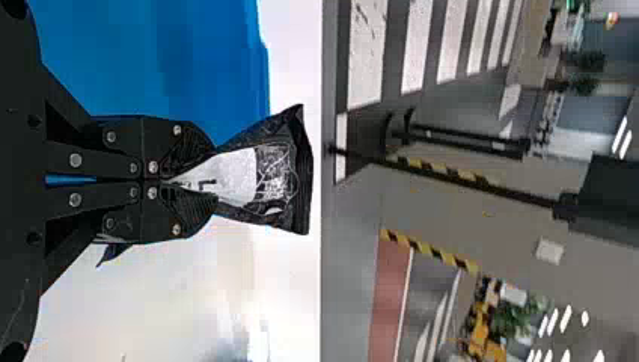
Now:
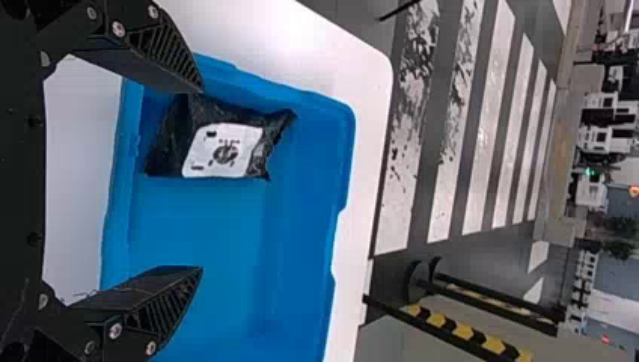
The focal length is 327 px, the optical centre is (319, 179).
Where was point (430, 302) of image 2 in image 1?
[406, 151]
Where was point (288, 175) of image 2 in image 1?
out of view
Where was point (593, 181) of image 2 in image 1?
[571, 15]
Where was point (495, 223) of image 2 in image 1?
[469, 70]
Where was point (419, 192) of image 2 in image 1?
[390, 39]
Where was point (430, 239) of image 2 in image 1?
[404, 89]
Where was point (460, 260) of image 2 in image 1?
[435, 108]
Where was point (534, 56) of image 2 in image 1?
out of view
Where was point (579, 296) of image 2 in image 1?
[542, 136]
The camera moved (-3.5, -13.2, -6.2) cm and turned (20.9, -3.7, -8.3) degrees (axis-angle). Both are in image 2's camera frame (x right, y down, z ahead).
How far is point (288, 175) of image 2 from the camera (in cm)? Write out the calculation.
Same point in image 1: out of view, so can't triangulate
Estimated depth ≈ 40.6 cm
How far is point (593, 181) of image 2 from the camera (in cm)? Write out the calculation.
Same point in image 1: (571, 15)
Lens distortion: small
Corrected for the turn = (571, 15) rotated by (-20.9, 3.7, 8.3) degrees = (594, 178)
Shift in y = 178 − 181 = -3 px, too small to triangulate
Estimated depth ≈ 748.1 cm
